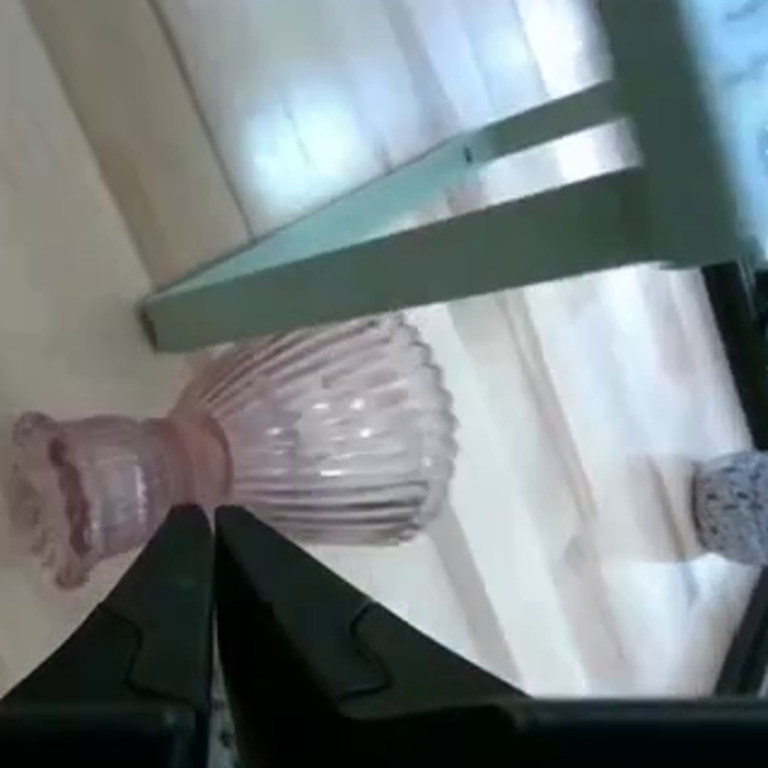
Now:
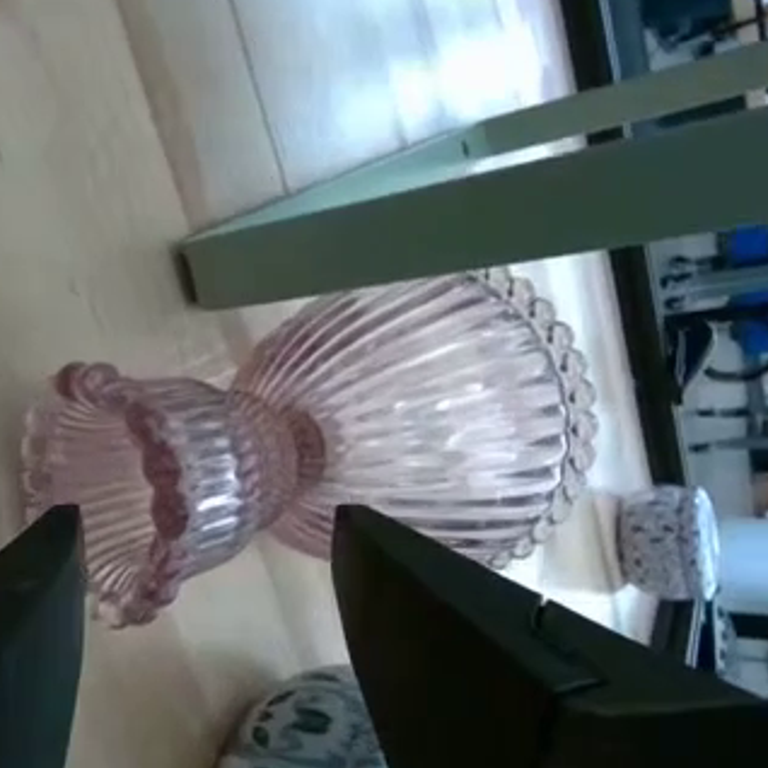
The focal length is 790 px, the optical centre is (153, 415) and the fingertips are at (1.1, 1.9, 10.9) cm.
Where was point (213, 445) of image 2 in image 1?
[120, 466]
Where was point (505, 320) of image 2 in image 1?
[385, 355]
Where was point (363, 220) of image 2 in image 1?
[280, 283]
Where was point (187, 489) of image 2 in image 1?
[92, 499]
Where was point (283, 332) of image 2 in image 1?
[208, 372]
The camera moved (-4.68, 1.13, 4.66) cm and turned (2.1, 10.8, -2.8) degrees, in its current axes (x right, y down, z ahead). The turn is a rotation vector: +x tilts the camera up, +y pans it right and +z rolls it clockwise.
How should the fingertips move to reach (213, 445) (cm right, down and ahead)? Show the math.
Same point in image 1: (120, 466)
Lens distortion: small
Without the rotation = (120, 466) rotated by (-2.1, -10.8, 2.8) degrees = (-36, 492)
Parallax in x = -36 - 213 = -249 px
Pixels from centre = -36 - 153 = -189 px
Depth = (focal length × move right - pixels from centre × move ahead) / parallax = (790 × (-4.68) - (-189) × 4.66) / (-249) = (-3697.2 - (-880.74)) / (-249) = -2816.46 / (-249) = 11.3 cm
Right of the camera = (x - centre x) × depth / focal length = (213 - 153) × 11.3 / 790 = 0.9 cm
Down from the camera = (y - centre y) × depth / focal length = (445 - 415) × 11.3 / 790 = 0.4 cm
Offset = (right, down, depth) - fingertips = (0.9, 0.4, 11.3) - (1.1, 1.9, 10.9) = (-0.2, -1.5, 0.4) cm
Between the fingers? maybe
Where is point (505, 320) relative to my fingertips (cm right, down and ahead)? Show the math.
Same point in image 1: (385, 355)
Lens distortion: small
Without the rotation = (385, 355) rotated by (-2.1, -10.8, 2.8) degrees = (232, 393)
Parallax in x = 232 - 505 = -273 px
Pixels from centre = 232 - 153 = 79 px
Depth = (focal length × move right - pixels from centre × move ahead) / parallax = (790 × (-4.68) - 79 × 4.66) / (-273) = (-3697.2 - 368.14) / (-273) = -4065.34 / (-273) = 14.9 cm
Right of the camera = (x - centre x) × depth / focal length = (505 - 153) × 14.9 / 790 = 6.6 cm
Down from the camera = (y - centre y) × depth / focal length = (320 - 415) × 14.9 / 790 = -1.8 cm
Offset = (right, down, depth) - fingertips = (6.6, -1.8, 14.9) - (1.1, 1.9, 10.9) = (5.5, -3.7, 4.0) cm
Between the fingers? no
